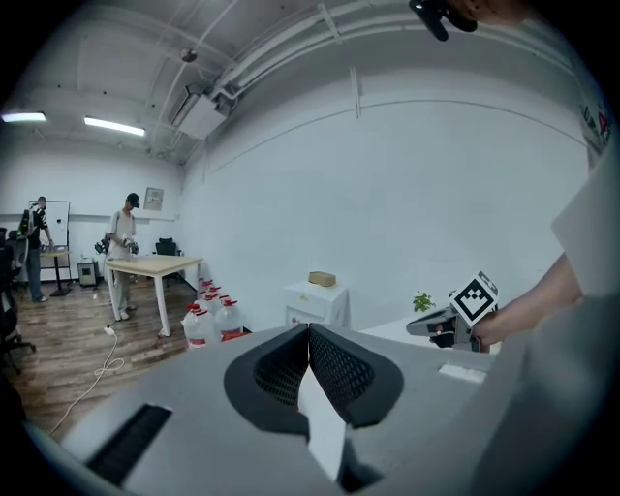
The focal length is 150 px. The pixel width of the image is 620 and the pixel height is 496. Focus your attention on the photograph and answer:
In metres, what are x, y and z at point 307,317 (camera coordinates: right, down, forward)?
(-0.009, 0.377, 0.756)

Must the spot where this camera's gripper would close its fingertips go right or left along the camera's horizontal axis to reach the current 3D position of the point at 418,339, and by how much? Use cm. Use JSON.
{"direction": "right", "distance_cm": 43.0}

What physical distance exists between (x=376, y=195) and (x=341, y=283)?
0.619 metres

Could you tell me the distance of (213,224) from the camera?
194.6 centimetres

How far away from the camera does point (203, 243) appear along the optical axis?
2154 millimetres

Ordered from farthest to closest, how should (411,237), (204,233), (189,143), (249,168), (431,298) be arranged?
(189,143) > (204,233) > (249,168) > (411,237) > (431,298)

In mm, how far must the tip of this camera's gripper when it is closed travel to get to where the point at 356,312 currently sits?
939

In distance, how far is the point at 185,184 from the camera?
2964 millimetres

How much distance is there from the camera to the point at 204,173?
2.250 metres

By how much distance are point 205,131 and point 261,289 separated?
9.163 feet

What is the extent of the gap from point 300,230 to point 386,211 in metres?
0.625

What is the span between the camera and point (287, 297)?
81.9cm

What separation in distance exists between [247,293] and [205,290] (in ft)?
1.990

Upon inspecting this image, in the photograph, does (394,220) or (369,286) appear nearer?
(394,220)

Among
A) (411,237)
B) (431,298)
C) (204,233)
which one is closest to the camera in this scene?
(431,298)

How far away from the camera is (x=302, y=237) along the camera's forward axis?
112.5 cm

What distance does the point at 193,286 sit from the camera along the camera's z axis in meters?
2.585

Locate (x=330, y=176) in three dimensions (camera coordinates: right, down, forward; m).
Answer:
(0.157, -0.523, 0.998)

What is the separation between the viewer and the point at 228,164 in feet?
5.853

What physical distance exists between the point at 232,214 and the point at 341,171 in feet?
4.533

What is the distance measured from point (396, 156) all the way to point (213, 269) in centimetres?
249.1

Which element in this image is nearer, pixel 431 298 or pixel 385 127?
pixel 431 298

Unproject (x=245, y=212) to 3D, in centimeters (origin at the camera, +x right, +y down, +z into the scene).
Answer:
(-69.9, -39.4, 150.9)

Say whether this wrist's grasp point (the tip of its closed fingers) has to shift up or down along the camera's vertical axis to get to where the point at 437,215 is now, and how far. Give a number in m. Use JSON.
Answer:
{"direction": "up", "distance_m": 0.239}

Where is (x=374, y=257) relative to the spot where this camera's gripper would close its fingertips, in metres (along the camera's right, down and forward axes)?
(0.393, 0.001, 0.745)

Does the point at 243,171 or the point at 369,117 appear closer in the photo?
the point at 369,117

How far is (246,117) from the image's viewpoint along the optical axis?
1.631 m
